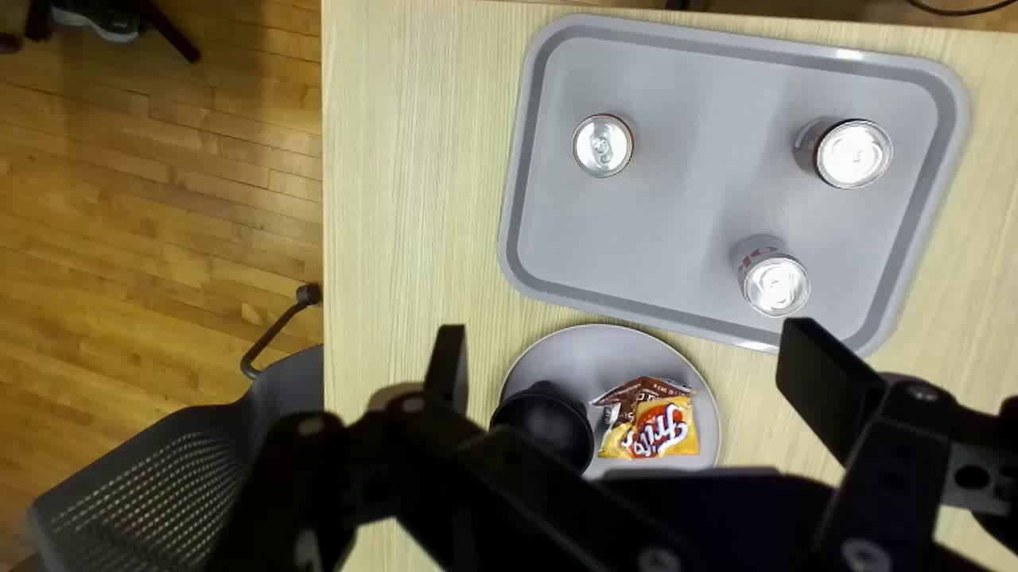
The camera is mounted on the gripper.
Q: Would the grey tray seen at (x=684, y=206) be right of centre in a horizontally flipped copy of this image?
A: No.
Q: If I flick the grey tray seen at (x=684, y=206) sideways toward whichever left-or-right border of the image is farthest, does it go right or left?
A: Left.
